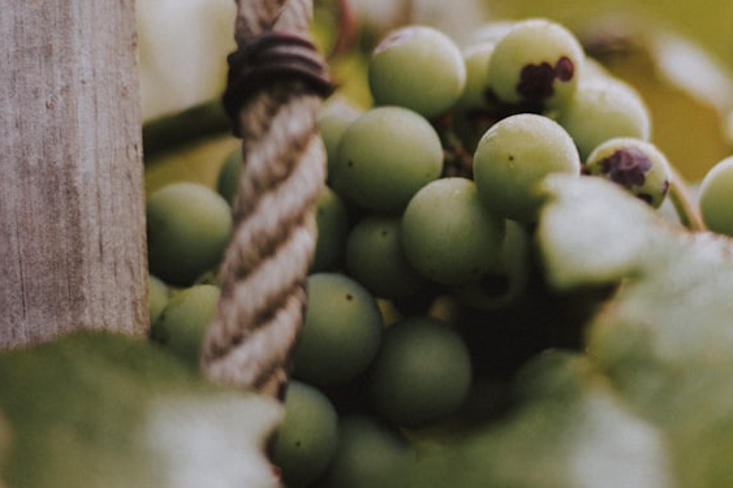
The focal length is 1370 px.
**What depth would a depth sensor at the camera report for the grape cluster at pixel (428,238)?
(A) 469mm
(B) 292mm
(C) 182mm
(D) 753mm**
(C)

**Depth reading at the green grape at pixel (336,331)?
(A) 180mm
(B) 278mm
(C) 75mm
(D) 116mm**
(A)

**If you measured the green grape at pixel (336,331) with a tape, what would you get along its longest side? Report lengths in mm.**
15mm.

